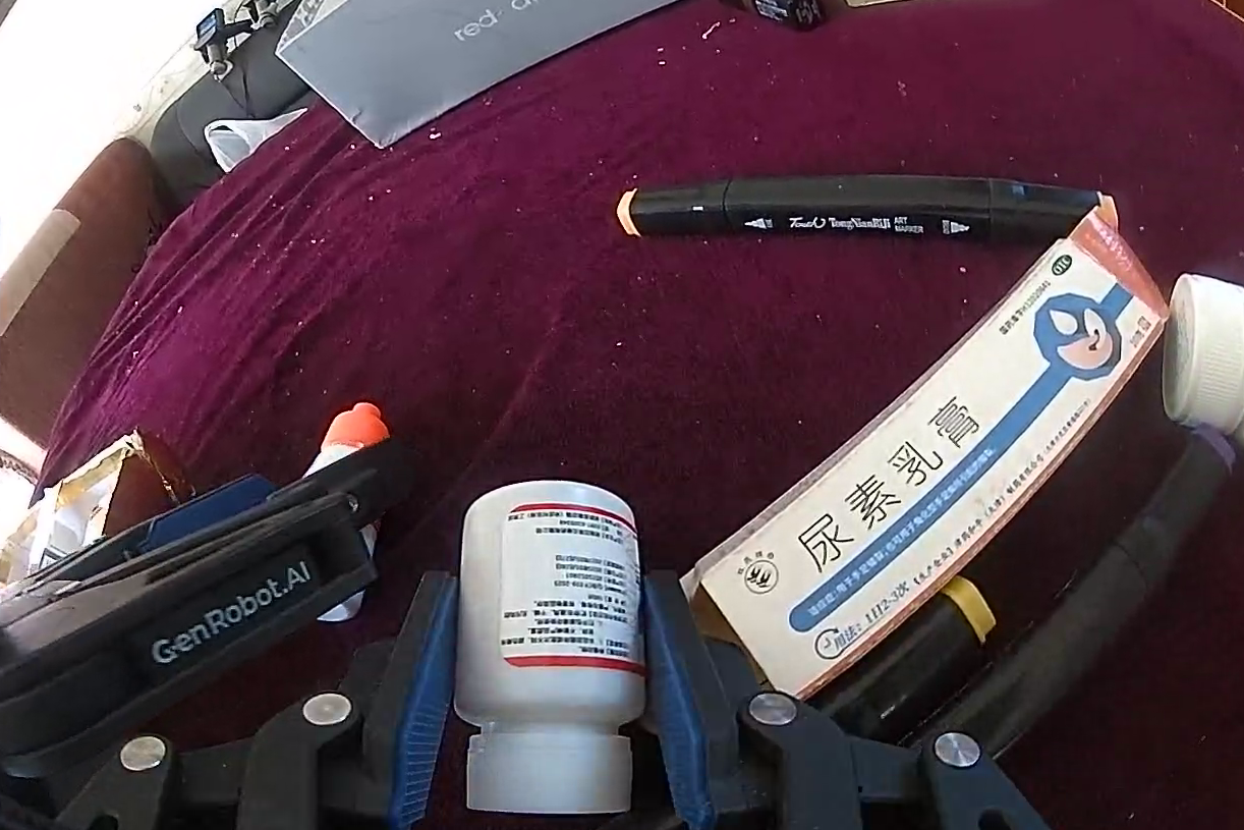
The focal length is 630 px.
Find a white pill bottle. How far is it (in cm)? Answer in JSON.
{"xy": [552, 650], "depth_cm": 9.2}
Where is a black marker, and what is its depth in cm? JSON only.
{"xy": [823, 205], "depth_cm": 14.2}
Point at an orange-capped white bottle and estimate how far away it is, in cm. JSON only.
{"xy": [353, 430], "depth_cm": 18.2}
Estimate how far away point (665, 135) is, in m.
0.211
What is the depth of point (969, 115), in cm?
14.4
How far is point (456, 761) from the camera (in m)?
0.127
